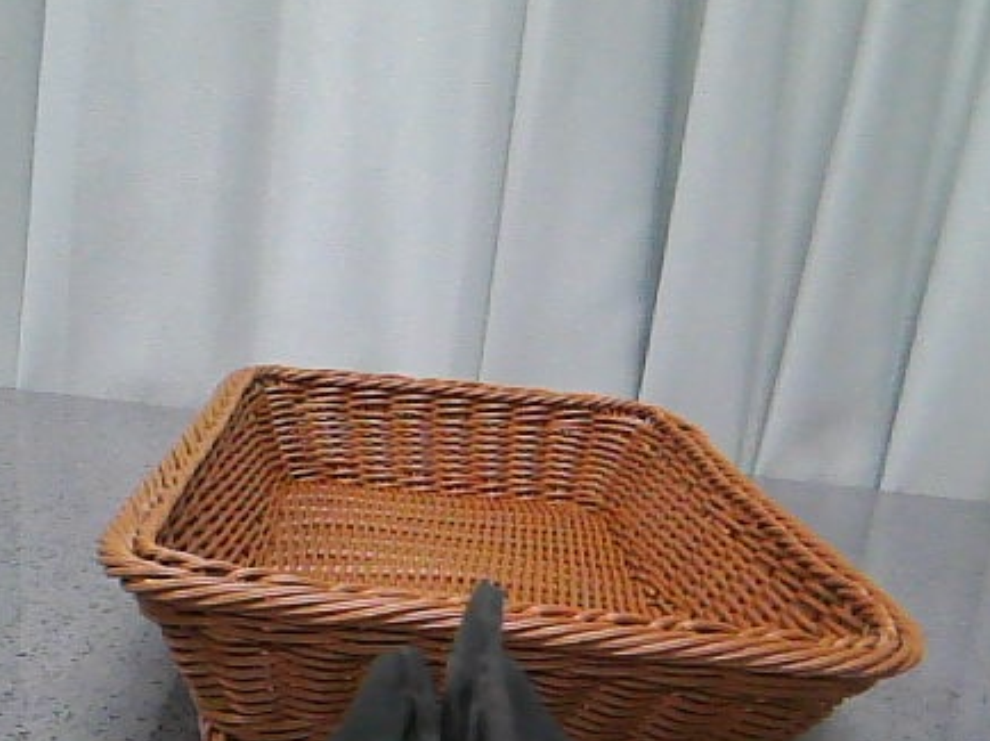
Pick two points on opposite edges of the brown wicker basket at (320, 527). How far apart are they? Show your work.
Real size ~ 24.2 cm
Opposite edges: (100, 553), (890, 600)
Apparent size = sqrt((890 - 100)**2 + (600 - 553)**2) = 791 px
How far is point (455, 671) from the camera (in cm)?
11.9
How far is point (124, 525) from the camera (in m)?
0.33
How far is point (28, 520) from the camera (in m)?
0.52
